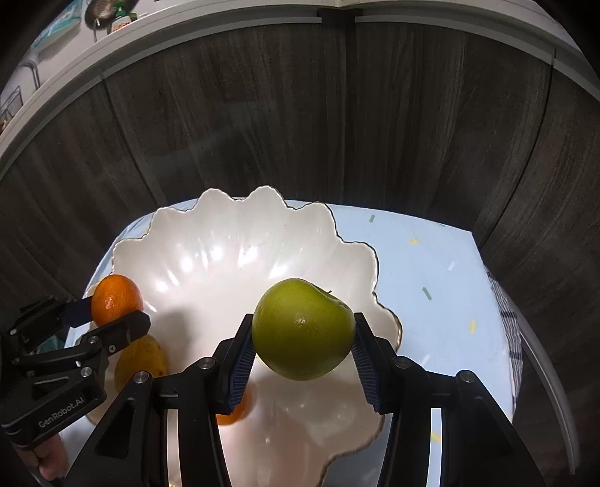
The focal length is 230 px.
The green apple is roughly 4.5 centimetres across.
